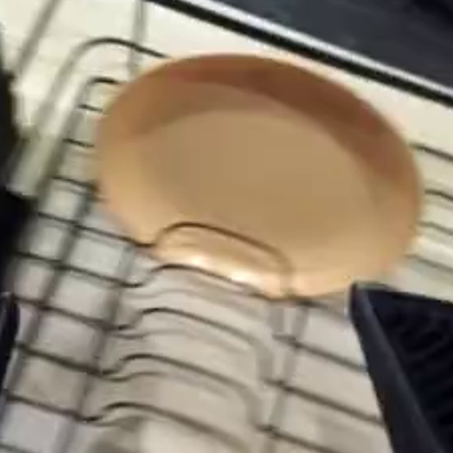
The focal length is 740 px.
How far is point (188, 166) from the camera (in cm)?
41.4
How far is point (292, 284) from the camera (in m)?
0.45
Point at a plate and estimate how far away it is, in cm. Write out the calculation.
Pixel: (258, 172)
Endpoints: (99, 119), (418, 225)
Size in the image = sqrt((418 - 99)^2 + (225 - 119)^2) = 336 px
Actual size ≈ 17.4 cm
Depth = focal length * actual size / size in the image = 740 * 17.4 / 336 = 38.3 cm
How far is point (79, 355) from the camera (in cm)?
43.2
